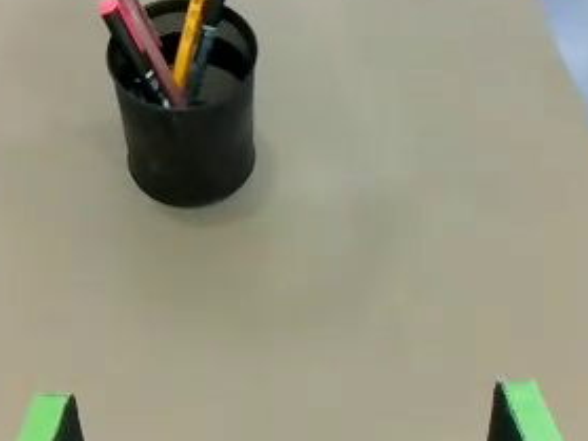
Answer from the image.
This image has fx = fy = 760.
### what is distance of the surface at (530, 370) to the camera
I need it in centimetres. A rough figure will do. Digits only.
43

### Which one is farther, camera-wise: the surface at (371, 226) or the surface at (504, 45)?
surface at (504, 45)

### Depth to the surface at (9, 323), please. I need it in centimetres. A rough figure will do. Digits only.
42

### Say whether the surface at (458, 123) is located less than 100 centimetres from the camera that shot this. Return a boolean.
True

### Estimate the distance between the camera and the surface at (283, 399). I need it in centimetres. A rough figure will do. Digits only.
41

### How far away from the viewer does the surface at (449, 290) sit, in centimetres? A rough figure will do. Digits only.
45

